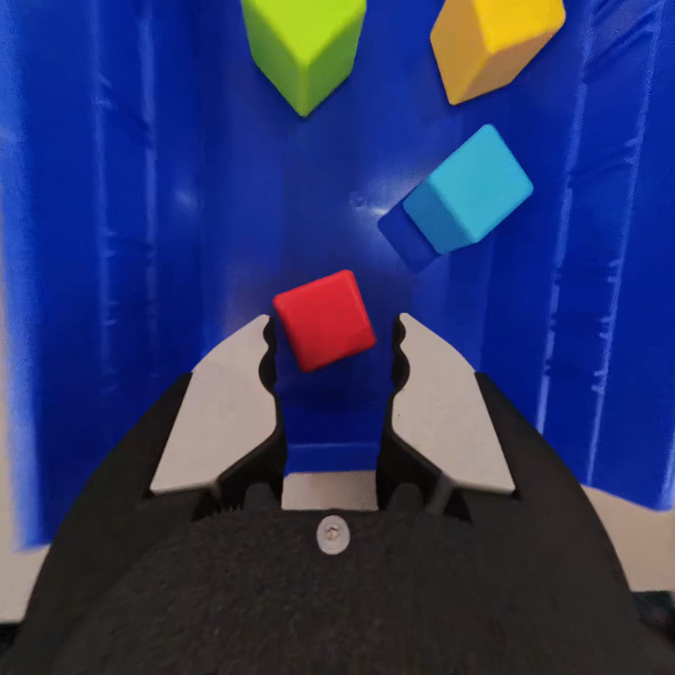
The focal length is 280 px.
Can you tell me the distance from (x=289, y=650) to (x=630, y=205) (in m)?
0.174

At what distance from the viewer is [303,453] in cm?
14.1

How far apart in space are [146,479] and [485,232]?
0.165 meters

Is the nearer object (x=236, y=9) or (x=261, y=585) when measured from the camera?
(x=261, y=585)

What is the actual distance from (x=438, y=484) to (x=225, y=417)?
55 mm

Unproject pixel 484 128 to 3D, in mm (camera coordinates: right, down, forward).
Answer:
(71, -101, 137)

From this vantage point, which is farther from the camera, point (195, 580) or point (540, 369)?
point (540, 369)

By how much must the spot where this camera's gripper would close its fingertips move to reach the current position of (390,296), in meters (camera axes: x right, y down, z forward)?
(0.036, -0.017, 0.042)

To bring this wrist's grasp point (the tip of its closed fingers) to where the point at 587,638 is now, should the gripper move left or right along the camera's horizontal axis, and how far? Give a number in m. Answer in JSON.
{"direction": "right", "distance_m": 0.035}

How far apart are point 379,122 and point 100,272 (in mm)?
169

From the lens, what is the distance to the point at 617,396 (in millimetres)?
117

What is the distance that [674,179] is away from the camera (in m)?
0.101

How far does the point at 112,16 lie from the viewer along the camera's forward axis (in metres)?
0.094

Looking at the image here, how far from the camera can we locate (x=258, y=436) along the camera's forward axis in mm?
71

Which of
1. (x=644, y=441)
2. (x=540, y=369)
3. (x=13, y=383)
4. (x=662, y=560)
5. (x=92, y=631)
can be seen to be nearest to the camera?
(x=92, y=631)

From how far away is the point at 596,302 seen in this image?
0.125 meters

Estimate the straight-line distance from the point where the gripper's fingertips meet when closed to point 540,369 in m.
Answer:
0.113

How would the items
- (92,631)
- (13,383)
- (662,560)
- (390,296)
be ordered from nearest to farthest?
(92,631)
(13,383)
(390,296)
(662,560)

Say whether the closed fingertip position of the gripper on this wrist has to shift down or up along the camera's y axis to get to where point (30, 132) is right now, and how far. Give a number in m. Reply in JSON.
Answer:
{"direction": "up", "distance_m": 0.043}

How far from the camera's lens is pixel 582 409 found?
13.1 centimetres

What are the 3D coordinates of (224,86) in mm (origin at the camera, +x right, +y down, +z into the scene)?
(-64, -141, 159)

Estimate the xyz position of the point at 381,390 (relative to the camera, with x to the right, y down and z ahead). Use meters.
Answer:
(0.030, 0.036, 0.193)

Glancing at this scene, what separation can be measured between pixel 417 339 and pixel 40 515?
0.126 meters

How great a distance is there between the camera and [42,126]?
75mm

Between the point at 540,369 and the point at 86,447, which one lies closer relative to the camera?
the point at 86,447

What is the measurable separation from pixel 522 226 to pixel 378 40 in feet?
0.451

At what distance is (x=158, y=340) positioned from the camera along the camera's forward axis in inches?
5.04
